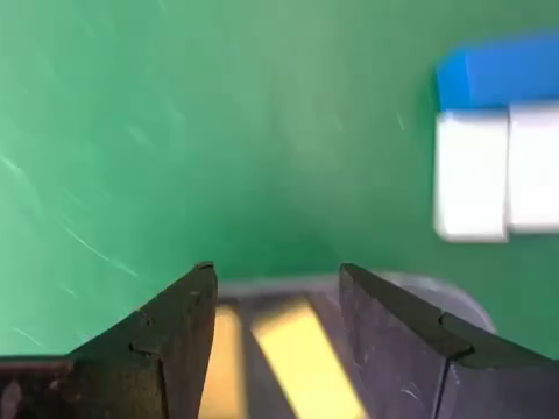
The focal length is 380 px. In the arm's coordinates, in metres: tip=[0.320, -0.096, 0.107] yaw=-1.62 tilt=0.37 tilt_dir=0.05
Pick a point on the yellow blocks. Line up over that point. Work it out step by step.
Yellow blocks: pixel (298, 352)
Spot straight below the gripper: (270, 250)
Gap right in the image ≈ 0.012 m
Gap up in the image ≈ -0.047 m
Image right, in the arm's axes = (cos(yaw), sin(yaw)) = (cos(-1.62), sin(-1.62)) = (-0.049, -0.999)
Image up, in the arm's axes = (-sin(yaw), cos(yaw)) = (0.999, -0.049)
Move = gap right × image right + gap up × image up = 0.012 × (-0.049, -0.999) + (-0.047) × (0.999, -0.049) = (-0.048, -0.010) m
Target = tip + move = (0.320, -0.096) + (-0.048, -0.010) = (0.272, -0.106) m
Distance to move = √((-0.048)² + (-0.010)²) = 0.049 m
Already lined up (within 0.02 m)? 0.049 ≥ 0.02, so no
